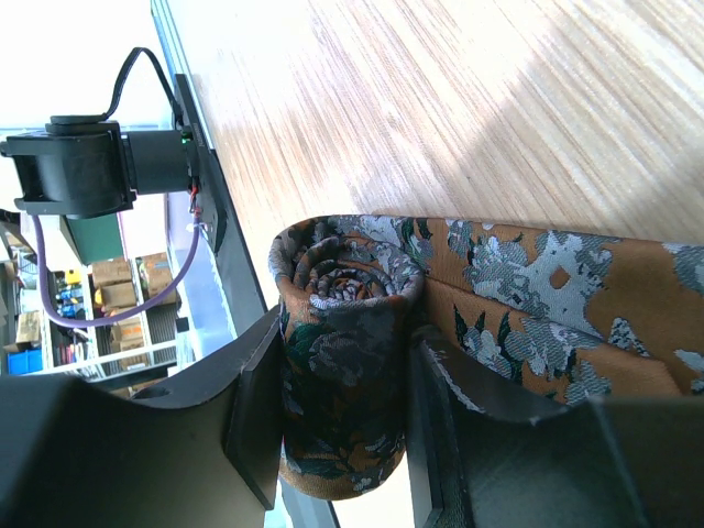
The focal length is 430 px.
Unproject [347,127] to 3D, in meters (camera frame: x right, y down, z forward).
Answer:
(-0.003, -0.055, 0.175)

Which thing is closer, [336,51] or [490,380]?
[490,380]

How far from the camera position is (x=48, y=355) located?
2.990 m

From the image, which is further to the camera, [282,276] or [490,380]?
[282,276]

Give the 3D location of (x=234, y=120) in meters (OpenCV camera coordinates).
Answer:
(-0.089, -0.108, 0.323)

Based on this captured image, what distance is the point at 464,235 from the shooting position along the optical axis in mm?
117

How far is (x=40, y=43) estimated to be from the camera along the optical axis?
1.859ft

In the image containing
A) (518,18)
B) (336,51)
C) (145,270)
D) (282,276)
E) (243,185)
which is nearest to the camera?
(518,18)

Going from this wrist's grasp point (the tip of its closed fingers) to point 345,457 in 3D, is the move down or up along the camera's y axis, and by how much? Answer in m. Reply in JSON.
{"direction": "down", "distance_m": 0.032}

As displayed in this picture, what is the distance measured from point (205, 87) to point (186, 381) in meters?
0.382

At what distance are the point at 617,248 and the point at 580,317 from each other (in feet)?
0.054

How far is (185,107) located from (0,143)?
0.526 feet

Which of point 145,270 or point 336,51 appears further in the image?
point 145,270

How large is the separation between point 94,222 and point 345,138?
68.8 centimetres

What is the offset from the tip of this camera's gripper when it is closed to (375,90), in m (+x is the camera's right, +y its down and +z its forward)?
(0.011, -0.079, 0.003)

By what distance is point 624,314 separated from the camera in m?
0.080

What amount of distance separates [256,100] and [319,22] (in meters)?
0.102

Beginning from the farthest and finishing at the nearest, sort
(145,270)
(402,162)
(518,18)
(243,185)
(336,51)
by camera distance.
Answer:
1. (145,270)
2. (243,185)
3. (336,51)
4. (402,162)
5. (518,18)

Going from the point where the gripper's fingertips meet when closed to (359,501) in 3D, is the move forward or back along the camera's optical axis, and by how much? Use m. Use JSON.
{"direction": "forward", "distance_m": 0.071}

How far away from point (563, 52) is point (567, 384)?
2.74 inches

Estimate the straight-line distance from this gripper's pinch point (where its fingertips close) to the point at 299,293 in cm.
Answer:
4.3

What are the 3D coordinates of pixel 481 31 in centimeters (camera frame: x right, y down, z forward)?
(3.2, -5.8, 10.7)

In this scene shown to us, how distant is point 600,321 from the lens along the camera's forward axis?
85 mm

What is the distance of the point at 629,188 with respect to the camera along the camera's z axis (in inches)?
3.23

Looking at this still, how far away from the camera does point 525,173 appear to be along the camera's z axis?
4.04 inches

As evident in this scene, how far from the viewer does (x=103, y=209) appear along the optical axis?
1.267 feet

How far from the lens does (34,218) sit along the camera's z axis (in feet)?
1.226
